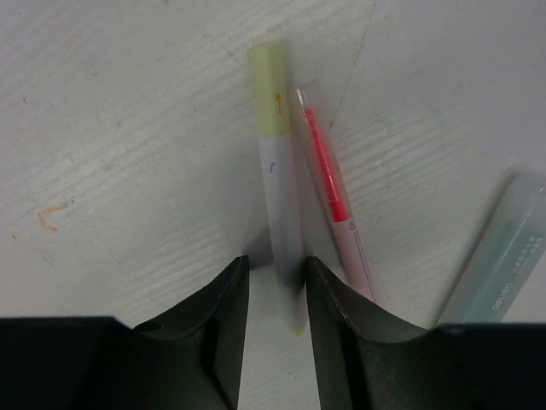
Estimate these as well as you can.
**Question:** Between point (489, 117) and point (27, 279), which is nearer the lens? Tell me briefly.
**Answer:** Looking at point (27, 279) and point (489, 117), the camera sits closer to point (489, 117).

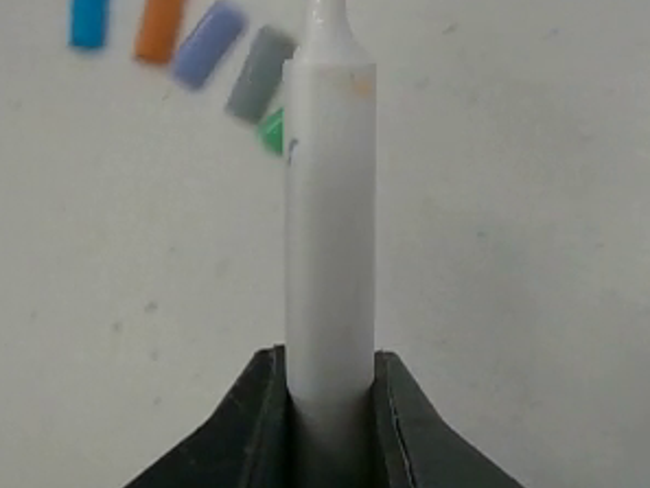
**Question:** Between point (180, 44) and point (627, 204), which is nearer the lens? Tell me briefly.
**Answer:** Looking at point (627, 204) and point (180, 44), the camera sits closer to point (627, 204).

